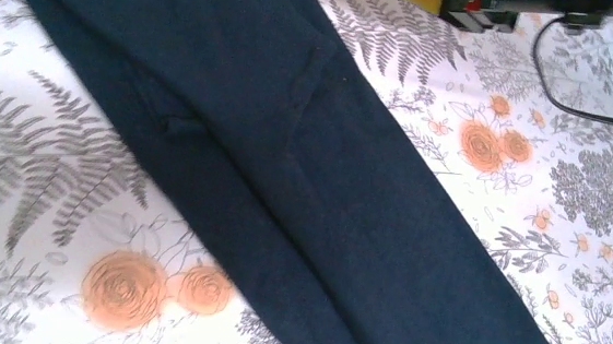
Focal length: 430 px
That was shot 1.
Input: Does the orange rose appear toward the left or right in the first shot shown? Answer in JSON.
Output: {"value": "left"}
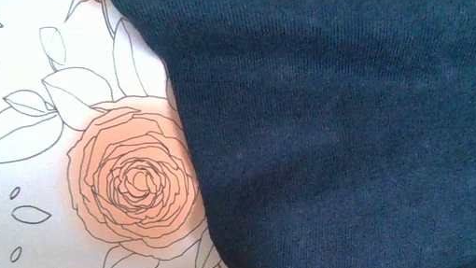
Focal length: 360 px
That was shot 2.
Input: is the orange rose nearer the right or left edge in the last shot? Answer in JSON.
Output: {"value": "left"}
